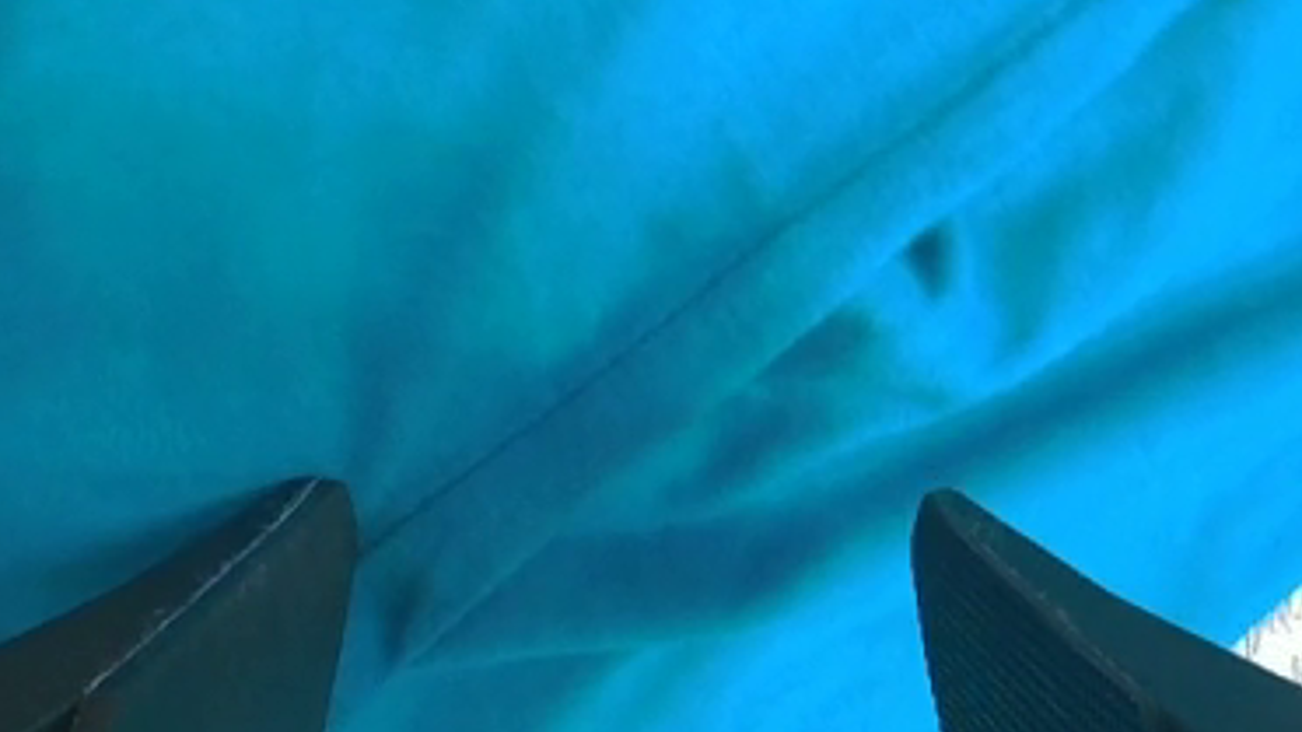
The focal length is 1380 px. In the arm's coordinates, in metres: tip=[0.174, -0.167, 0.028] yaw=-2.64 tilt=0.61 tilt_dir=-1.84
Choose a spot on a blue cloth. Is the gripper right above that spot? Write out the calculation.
Blue cloth: at (645, 40)
Spot straight below the gripper: (579, 474)
Offset right in the picture ~ 0.009 m
Offset up in the picture ~ 0.048 m
Picture right, in the arm's axes = (cos(yaw), sin(yaw)) = (cos(-2.64), sin(-2.64)) = (-0.877, -0.481)
Picture up, in the arm's axes = (-sin(yaw), cos(yaw)) = (0.481, -0.877)
Move = offset right * picture right + offset up * picture up = 0.009 * (-0.877, -0.481) + 0.048 * (0.481, -0.877) = (0.015, -0.046) m
New position = tip + move = (0.174, -0.167) + (0.015, -0.046) = (0.189, -0.213) m
Length of the move = sqrt(0.015**2 + (-0.046)**2) = 0.048 m
Lined up (within 0.02 m)? 0.048 >= 0.02, so no
